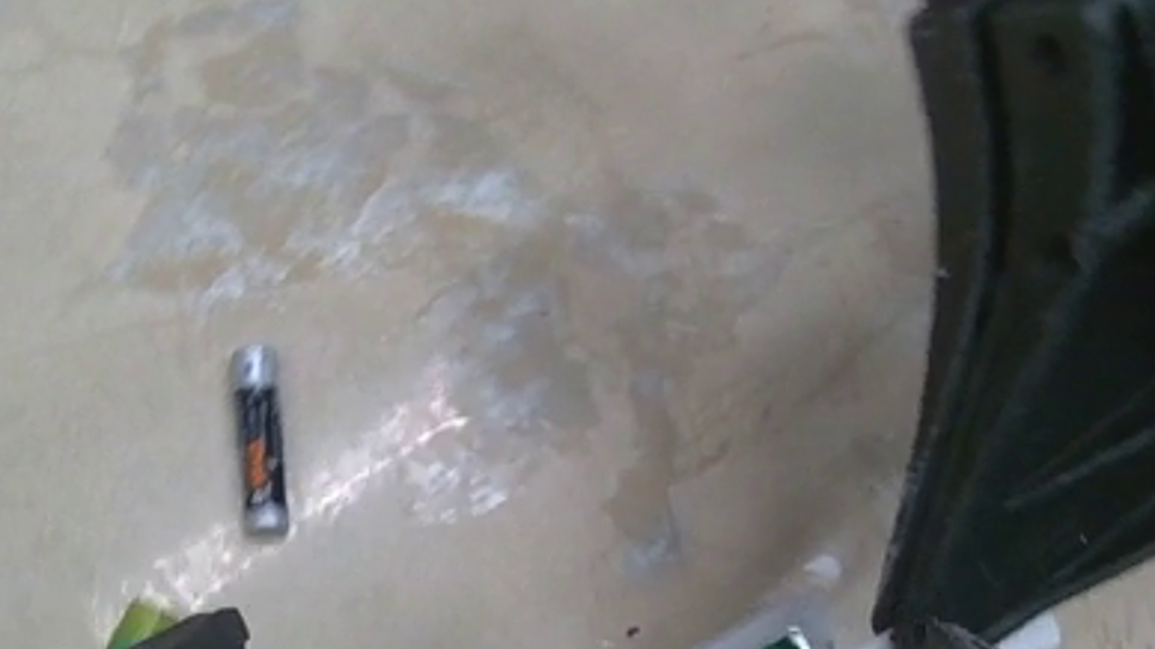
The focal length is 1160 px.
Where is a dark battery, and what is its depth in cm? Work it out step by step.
Position in the image: (251, 367)
Endpoints: (251, 346), (267, 533)
Apparent size = sqrt((267 - 251)**2 + (533 - 346)**2) = 188 px
Real size ~ 4.3 cm
Depth = focal length * real size / apparent size = 1160 * 4.3 / 188 = 26.5 cm
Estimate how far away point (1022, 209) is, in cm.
19.5
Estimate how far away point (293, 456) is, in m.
0.267
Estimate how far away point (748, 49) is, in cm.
34.4
